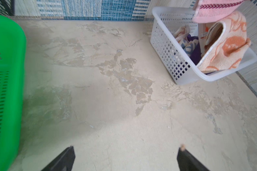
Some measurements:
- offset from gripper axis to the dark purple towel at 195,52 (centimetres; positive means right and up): [21.2, 0.8]
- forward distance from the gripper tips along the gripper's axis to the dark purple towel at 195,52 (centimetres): 26.2
